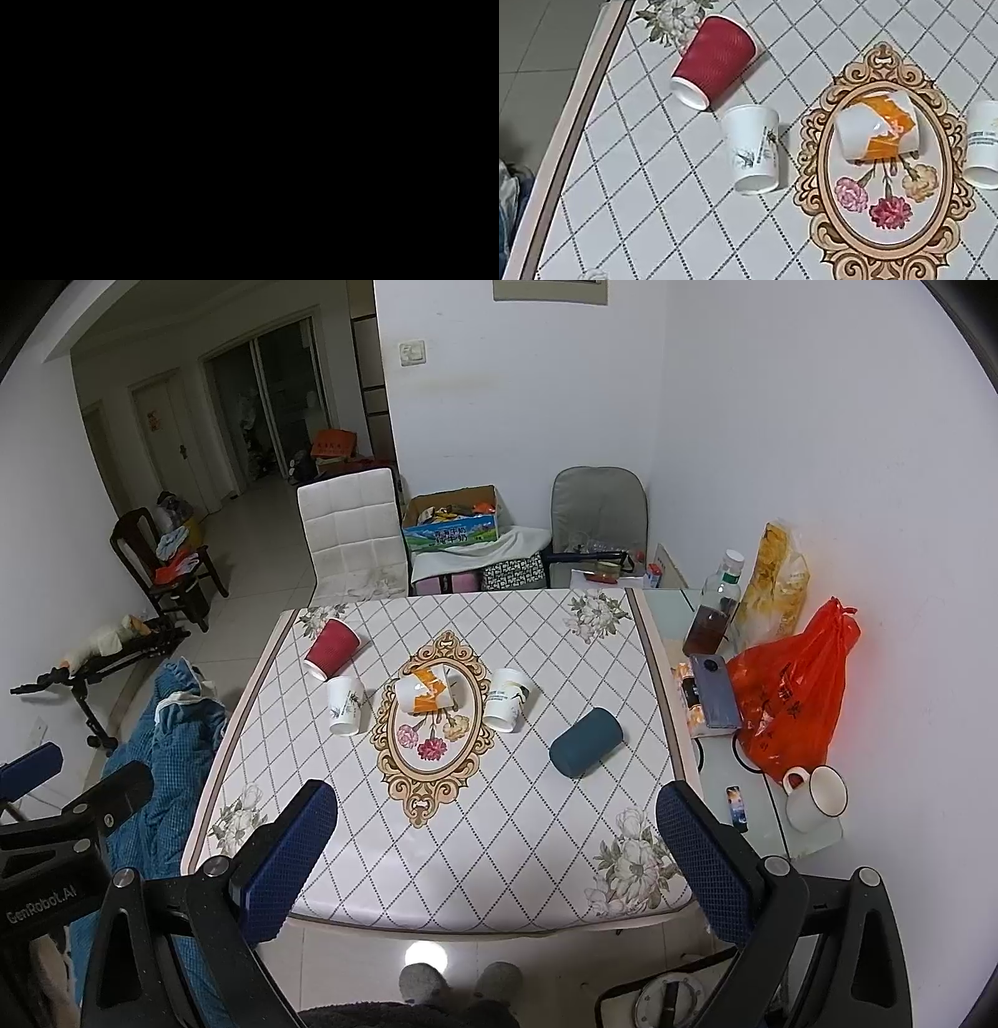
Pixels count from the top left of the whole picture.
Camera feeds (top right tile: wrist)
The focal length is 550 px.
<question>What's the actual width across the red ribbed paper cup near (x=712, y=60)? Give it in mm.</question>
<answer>89</answer>
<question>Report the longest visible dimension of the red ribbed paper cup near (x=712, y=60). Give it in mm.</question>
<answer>137</answer>
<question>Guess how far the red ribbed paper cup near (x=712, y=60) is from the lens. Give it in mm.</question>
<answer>752</answer>
